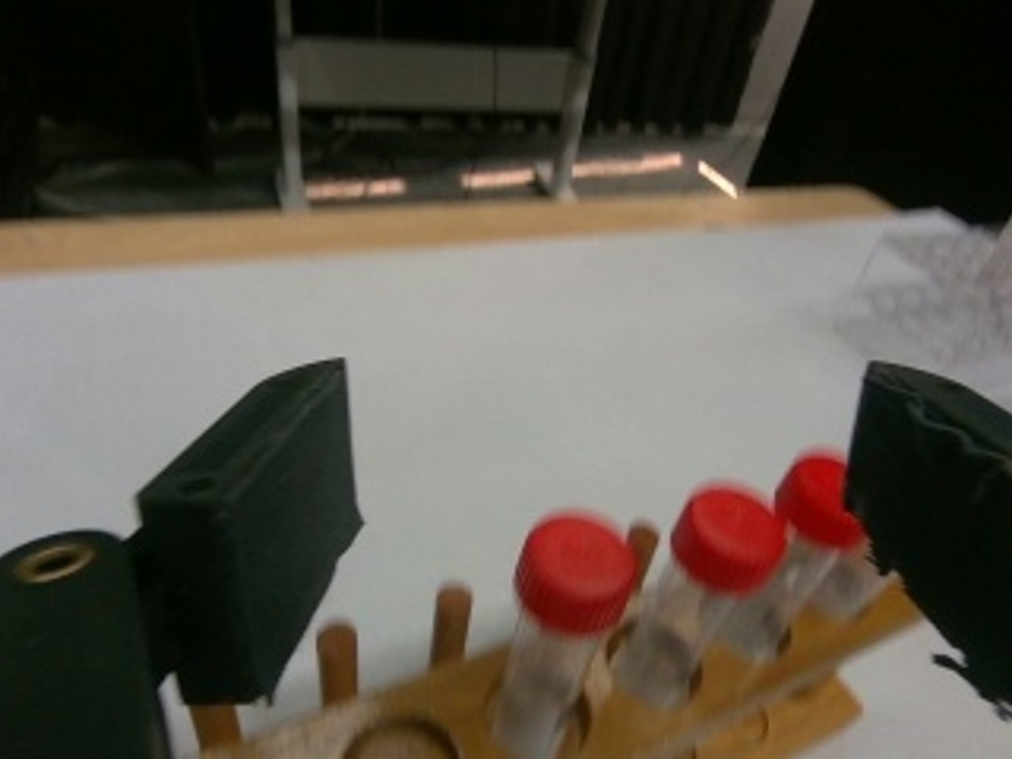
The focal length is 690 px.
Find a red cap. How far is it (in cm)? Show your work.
Position in the image: (577, 561)
Edges: (558, 626), (595, 515)
Apparent size = √((595 − 558)² + (626 − 515)²) = 117 px
Physical size ≈ 2.1 cm
Distance from the camera = focal length × physical size ÷ apparent size = 690 × 2.1 ÷ 117 = 12.4 cm
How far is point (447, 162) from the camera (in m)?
2.082
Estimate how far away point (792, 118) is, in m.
1.542
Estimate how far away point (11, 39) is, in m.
1.613
